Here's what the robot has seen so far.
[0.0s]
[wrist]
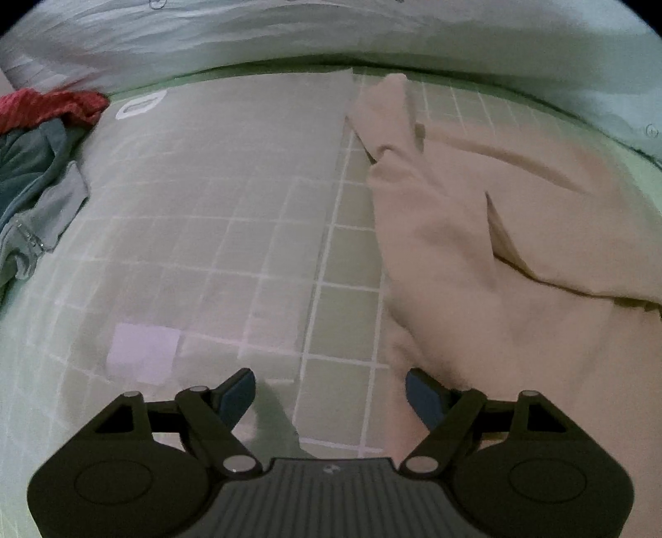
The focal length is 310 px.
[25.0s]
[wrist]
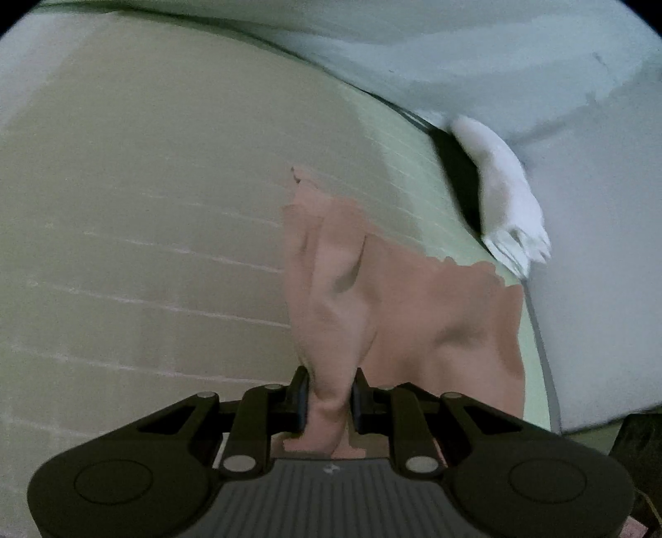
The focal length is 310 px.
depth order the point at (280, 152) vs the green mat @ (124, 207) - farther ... the point at (280, 152)
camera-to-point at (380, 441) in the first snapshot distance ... 147 millimeters
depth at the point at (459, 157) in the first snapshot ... 240 millimeters
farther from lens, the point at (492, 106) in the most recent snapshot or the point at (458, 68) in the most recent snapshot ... the point at (492, 106) in the most recent snapshot
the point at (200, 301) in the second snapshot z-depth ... 193 millimeters
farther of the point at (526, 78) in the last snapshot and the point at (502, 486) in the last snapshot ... the point at (526, 78) in the last snapshot
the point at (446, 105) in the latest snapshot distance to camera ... 543 millimeters
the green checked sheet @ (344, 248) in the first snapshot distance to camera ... 200 millimeters
